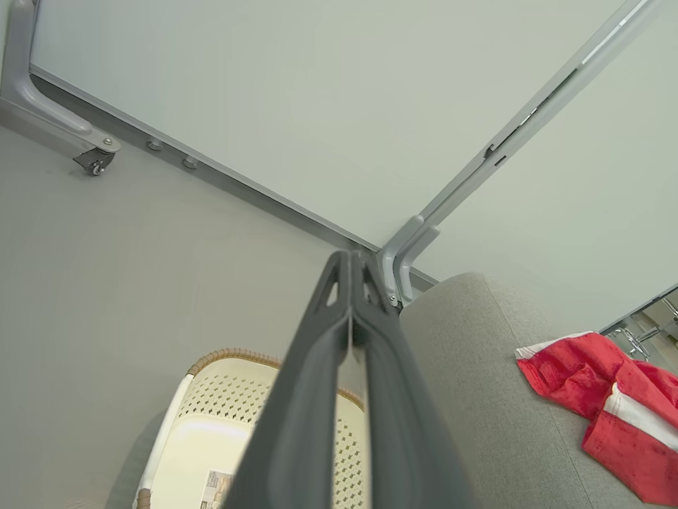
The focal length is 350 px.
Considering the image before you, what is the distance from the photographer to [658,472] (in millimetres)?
417

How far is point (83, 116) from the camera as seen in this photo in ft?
2.53

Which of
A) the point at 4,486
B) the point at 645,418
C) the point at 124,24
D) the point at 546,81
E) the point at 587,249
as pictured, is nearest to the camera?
the point at 4,486

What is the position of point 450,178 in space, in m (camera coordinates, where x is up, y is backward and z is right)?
(0.202, -0.910, 0.295)

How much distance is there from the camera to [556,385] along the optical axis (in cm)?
49.8

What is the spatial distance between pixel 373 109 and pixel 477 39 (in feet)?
0.83

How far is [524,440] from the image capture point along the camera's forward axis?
46.5cm

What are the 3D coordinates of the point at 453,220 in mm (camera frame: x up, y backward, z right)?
(98, -1001, 333)

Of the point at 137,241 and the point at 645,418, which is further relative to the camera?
the point at 137,241

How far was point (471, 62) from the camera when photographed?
0.73 meters

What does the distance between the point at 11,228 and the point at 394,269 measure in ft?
2.83

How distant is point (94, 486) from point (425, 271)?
94.9 centimetres

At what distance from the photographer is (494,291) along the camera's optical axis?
660 mm

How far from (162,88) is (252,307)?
1.666 ft

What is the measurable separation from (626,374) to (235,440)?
56.5 centimetres

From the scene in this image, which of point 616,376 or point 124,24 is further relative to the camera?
point 124,24

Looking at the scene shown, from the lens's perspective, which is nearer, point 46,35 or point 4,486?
point 4,486

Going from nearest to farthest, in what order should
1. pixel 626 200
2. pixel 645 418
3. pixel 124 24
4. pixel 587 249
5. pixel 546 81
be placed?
1. pixel 645 418
2. pixel 124 24
3. pixel 546 81
4. pixel 626 200
5. pixel 587 249

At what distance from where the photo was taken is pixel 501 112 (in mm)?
801

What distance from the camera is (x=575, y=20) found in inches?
26.74

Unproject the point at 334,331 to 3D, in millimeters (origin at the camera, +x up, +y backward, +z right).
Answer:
(-17, -79, -1)

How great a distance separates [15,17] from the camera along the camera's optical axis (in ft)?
1.67

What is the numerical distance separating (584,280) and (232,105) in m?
1.25
